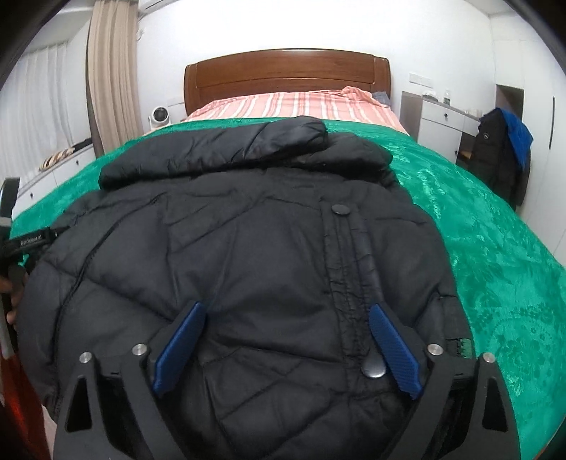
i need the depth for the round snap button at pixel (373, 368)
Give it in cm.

Roughly 7.9 cm.

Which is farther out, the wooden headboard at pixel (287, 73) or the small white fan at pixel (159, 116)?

The small white fan.

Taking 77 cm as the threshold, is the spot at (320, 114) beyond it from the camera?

Yes.

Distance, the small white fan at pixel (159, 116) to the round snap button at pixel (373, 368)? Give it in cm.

Roughly 249.8 cm.

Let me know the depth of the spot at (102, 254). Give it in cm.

Roughly 11.6 cm.

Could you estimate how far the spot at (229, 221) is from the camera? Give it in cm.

Roughly 14.9 cm.

